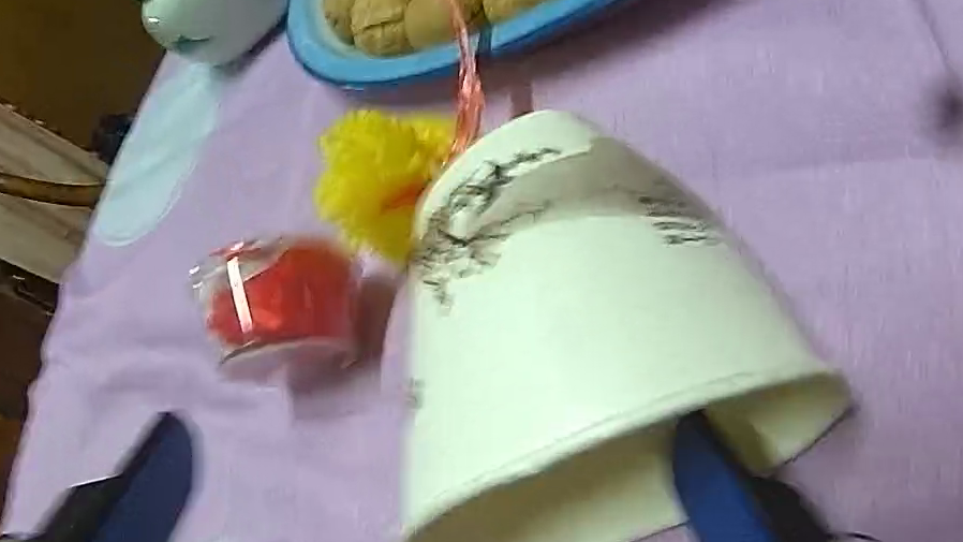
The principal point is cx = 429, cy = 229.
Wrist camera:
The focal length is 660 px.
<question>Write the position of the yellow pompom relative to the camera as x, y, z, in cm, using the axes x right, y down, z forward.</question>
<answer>[-1.6, -1.5, 16.9]</answer>
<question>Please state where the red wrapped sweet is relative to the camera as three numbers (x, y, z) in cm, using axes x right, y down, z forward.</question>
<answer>[-4.3, 1.7, 17.9]</answer>
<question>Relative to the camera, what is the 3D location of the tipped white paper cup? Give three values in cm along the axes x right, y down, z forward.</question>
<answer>[2.2, 1.7, 9.6]</answer>
